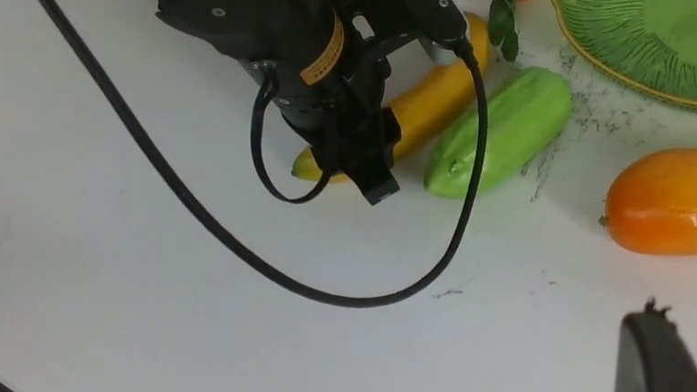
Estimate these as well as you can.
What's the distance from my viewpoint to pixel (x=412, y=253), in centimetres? 53.2 cm
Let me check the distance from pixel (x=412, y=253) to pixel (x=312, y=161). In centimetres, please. 9.0 cm
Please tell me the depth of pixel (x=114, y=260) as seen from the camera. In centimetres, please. 57.5 cm
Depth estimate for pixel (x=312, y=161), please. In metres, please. 0.547 m
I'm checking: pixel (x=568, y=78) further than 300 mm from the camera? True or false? True
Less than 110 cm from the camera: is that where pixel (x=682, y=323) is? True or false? True
